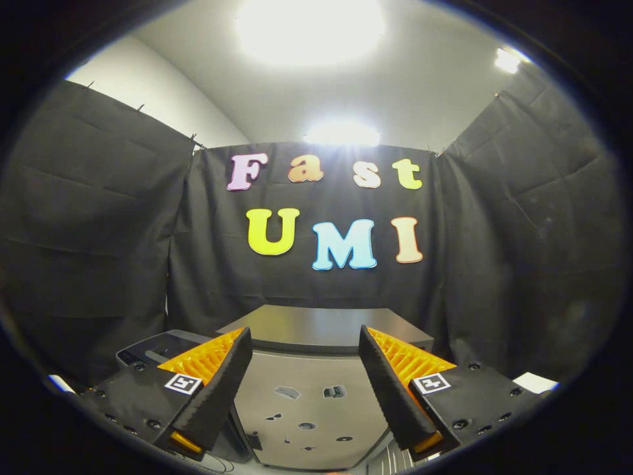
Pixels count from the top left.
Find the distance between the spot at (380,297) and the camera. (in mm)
1051 mm
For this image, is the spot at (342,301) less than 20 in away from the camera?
no
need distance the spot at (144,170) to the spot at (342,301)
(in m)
1.433 m
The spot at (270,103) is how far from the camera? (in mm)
1913 mm
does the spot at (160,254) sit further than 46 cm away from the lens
yes
